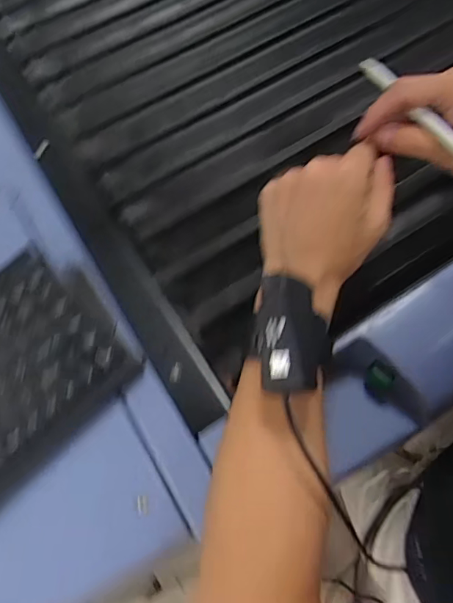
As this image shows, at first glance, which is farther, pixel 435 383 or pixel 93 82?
pixel 93 82

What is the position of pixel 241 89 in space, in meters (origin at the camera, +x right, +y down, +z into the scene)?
(0.017, -0.230, 0.542)

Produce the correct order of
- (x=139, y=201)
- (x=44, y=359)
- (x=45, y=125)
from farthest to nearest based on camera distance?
1. (x=45, y=125)
2. (x=139, y=201)
3. (x=44, y=359)

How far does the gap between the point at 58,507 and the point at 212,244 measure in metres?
0.233

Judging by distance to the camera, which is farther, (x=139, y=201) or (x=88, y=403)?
(x=139, y=201)

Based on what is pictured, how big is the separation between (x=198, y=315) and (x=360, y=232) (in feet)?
0.490

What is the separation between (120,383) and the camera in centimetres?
38.6

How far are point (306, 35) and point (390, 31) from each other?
0.090 metres

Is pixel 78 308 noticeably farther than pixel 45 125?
No

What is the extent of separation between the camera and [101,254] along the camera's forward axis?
0.450m

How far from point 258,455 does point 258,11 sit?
1.636 ft

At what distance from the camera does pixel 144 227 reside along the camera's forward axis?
468mm

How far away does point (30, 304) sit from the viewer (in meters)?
0.408

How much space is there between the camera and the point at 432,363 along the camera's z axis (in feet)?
1.410

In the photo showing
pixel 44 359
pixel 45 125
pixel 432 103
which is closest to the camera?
pixel 432 103

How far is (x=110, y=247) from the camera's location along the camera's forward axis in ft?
1.490

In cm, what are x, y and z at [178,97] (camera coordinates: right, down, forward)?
(-5.0, -21.6, 53.2)

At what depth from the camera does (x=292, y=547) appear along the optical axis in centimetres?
28.9

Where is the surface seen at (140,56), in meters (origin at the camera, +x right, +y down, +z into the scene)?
(-0.093, -0.267, 0.552)

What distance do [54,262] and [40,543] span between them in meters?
0.213

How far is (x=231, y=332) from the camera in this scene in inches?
16.43

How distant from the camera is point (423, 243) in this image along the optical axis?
428 millimetres

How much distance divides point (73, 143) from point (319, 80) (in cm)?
26.3
